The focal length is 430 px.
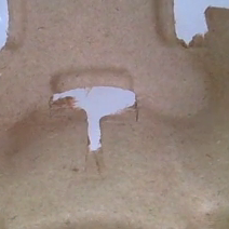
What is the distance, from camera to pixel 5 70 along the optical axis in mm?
101

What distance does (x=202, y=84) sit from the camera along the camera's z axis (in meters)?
0.10

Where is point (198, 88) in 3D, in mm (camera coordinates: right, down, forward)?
(20, -6, 102)

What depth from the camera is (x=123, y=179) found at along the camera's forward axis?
8.6 centimetres

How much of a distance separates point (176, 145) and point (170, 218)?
0.068 feet

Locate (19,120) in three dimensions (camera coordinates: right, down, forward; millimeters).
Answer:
(-23, 2, 102)

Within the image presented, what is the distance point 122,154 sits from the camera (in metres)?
0.09

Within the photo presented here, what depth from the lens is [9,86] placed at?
0.10 meters

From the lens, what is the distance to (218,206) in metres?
0.09

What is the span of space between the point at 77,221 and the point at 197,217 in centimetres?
2.4

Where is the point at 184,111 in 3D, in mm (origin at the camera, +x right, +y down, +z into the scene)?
(16, 0, 102)

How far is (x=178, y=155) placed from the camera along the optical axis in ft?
0.31

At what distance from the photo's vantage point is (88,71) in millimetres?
102

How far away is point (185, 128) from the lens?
0.326ft
